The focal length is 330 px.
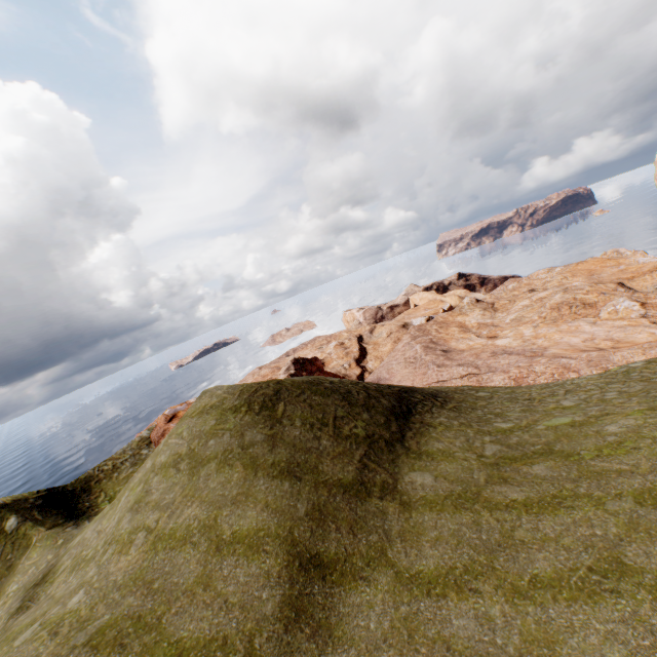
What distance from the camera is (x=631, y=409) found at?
15164mm

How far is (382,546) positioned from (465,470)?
5049 mm

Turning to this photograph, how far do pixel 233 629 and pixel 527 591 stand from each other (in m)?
7.74

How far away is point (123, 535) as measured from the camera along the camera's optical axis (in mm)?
13633

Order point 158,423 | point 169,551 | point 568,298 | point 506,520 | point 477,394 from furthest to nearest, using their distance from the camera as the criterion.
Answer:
point 568,298 → point 158,423 → point 477,394 → point 169,551 → point 506,520

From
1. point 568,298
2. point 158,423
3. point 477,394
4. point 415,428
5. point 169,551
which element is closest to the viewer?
point 169,551

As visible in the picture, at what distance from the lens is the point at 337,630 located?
8.73 metres

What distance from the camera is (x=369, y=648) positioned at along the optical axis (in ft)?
26.5

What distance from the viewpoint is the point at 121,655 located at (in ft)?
28.7

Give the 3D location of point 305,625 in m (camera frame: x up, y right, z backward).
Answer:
(-8.01, -0.62, -8.86)

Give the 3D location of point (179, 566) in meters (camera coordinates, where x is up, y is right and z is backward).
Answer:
(-8.02, -5.04, -11.09)

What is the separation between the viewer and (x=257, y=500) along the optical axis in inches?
493

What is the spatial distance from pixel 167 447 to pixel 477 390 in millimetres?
23832

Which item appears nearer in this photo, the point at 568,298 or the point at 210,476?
the point at 210,476

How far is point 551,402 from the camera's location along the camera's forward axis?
19672 millimetres

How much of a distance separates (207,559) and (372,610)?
5576 mm

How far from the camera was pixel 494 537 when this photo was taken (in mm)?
10164

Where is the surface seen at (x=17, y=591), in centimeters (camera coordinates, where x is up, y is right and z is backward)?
(-1415, -1669, -1766)

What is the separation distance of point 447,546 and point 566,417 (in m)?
10.7

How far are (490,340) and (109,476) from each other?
144 feet

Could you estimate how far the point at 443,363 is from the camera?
36875 mm

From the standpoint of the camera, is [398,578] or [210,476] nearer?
[398,578]

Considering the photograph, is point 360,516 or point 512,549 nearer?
point 512,549
